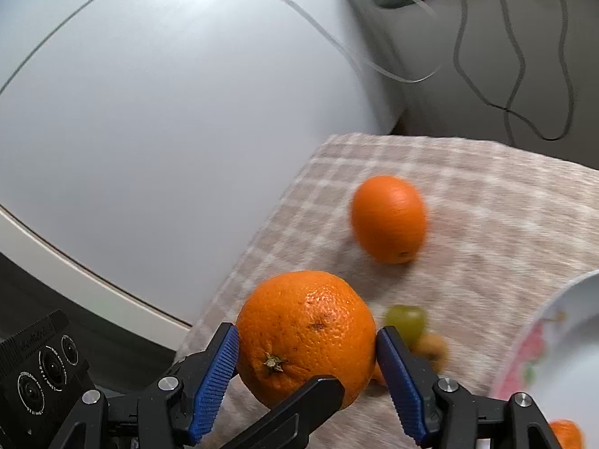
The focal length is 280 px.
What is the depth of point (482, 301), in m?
0.167
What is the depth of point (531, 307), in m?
0.142
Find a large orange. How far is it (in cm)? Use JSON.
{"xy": [303, 325], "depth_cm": 10.9}
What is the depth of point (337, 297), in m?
0.119
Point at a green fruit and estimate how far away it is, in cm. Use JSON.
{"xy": [409, 319], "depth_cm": 17.3}
